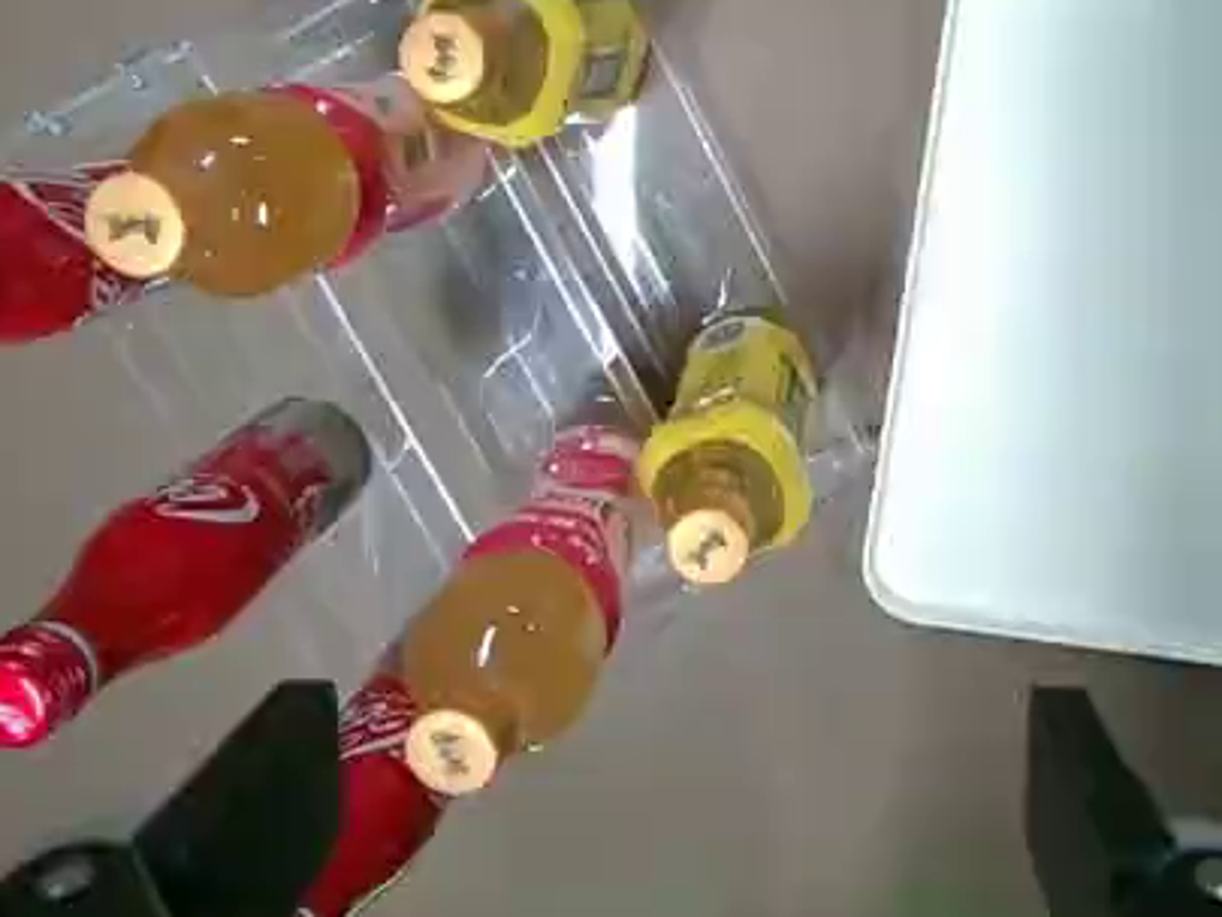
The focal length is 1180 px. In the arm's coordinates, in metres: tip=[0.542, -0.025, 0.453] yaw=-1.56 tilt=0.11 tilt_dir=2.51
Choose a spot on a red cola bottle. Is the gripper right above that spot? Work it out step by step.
Red cola bottle: pixel (176, 562)
Where the gripper would land: (810, 231)
Error right in the image ≈ -0.189 m
Error up in the image ≈ -0.067 m
Image right, in the arm's axes = (cos(yaw), sin(yaw)) = (cos(-1.56), sin(-1.56)) = (0.011, -1.000)
Image up, in the arm's axes = (-sin(yaw), cos(yaw)) = (1.000, 0.011)
Move = error right * image right + error up * image up = -0.189 * (0.011, -1.000) + (-0.067) * (1.000, 0.011) = (-0.069, 0.188) m
New position = tip + move = (0.542, -0.025) + (-0.069, 0.188) = (0.473, 0.163) m
Length of the move = sqrt((-0.069)^2 + 0.188^2) = 0.200 m
Lined up (within 0.02 m)? 0.200 >= 0.02, so no
